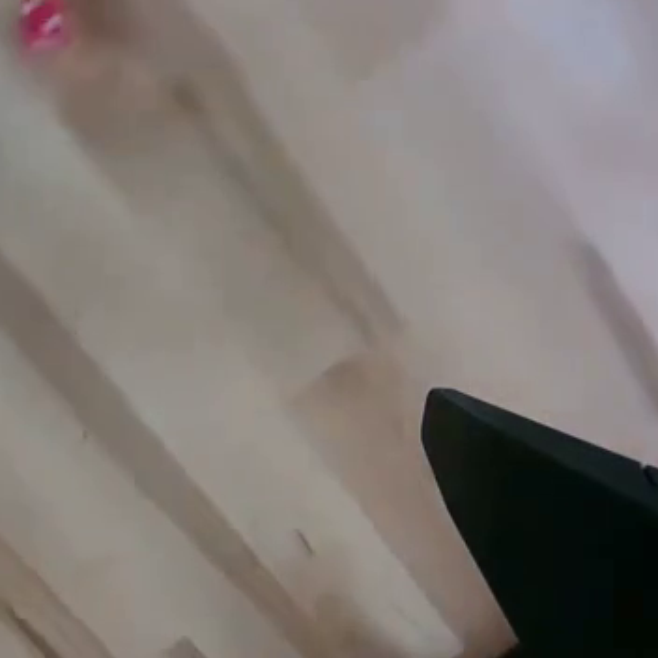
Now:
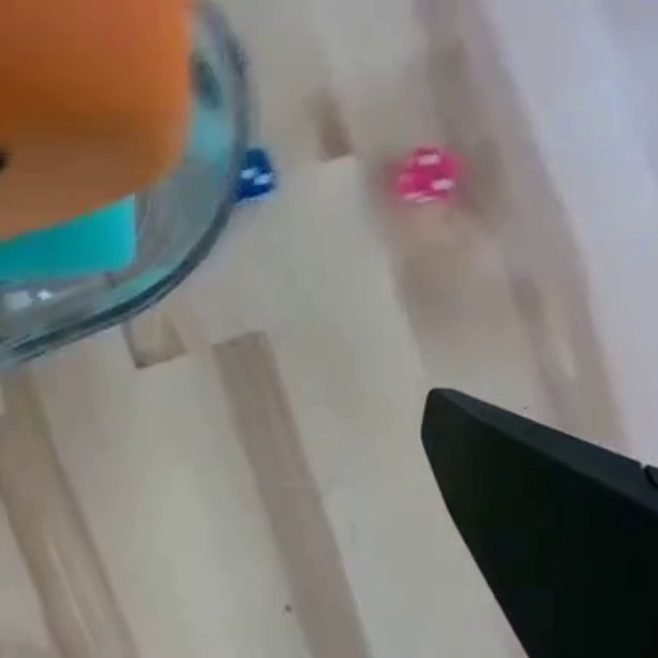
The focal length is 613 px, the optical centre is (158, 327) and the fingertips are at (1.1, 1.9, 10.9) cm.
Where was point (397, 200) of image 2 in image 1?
[30, 51]
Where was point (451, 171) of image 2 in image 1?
[60, 4]
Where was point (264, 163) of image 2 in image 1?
out of view
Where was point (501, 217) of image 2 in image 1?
[132, 33]
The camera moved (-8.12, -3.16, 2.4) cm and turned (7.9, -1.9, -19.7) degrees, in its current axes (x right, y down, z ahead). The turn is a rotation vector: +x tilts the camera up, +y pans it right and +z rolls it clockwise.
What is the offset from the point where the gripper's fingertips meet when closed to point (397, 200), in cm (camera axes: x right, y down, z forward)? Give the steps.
Match in image 1: (30, 51)
Lens distortion: small
Without the rotation = (30, 51) rotated by (-7.9, 1.9, 19.7) degrees = (138, 125)
Parallax in x = 138 − 397 = -259 px
Pixels from centre = 138 − 158 = -20 px
Depth = (focal length × move right − pixels from centre × move ahead) / parallax = (613 × (-8.12) − (-20) × 2.4) / (-259) = (-4977.56 − (-48)) / (-259) = -4929.56 / (-259) = 19.0 cm
Right of the camera = (x − centre x) × depth / focal length = (397 − 158) × 19.0 / 613 = 7.4 cm
Down from the camera = (y − centre y) × depth / focal length = (200 − 327) × 19.0 / 613 = -3.9 cm
From the fingertips = (right, down, depth) − fingertips = (7.4, -3.9, 19.0) − (1.1, 1.9, 10.9) = (6.3, -5.8, 8.1) cm
Between the fingers? no
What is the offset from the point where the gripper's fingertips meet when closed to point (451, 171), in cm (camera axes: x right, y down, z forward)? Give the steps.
Match in image 1: (60, 4)
Lens distortion: small
Without the rotation = (60, 4) rotated by (-7.9, 1.9, 19.7) degrees = (179, 95)
Parallax in x = 179 − 451 = -272 px
Pixels from centre = 179 − 158 = 21 px
Depth = (focal length × move right − pixels from centre × move ahead) / parallax = (613 × (-8.12) − 21 × 2.4) / (-272) = (-4977.56 − 50.4) / (-272) = -5027.96 / (-272) = 18.5 cm
Right of the camera ≈ 9.0 cm
Down from the camera ≈ -4.8 cm
From the fingertips = (right, down, depth) − fingertips = (9.0, -4.8, 18.5) − (1.1, 1.9, 10.9) = (7.9, -6.7, 7.6) cm
Between the fingers? no
